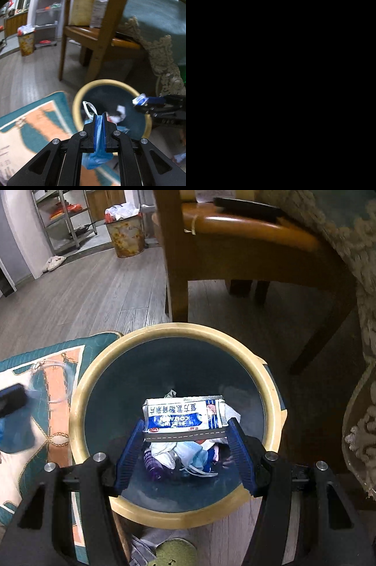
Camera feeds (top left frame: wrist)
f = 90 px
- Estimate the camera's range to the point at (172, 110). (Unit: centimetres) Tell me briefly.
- Looks like 10.3 cm.
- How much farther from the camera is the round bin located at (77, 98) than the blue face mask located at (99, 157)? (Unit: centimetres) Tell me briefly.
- It's 16.4 cm farther away.
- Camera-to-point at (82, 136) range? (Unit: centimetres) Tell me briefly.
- 7.2 cm or so.
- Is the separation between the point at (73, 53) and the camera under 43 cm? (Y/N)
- N.
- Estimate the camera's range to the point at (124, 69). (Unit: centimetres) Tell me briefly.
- Approximately 95.8 cm.
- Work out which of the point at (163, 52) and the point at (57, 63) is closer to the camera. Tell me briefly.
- I'd say the point at (163, 52).
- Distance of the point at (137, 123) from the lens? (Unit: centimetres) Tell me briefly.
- Around 29.5 cm.
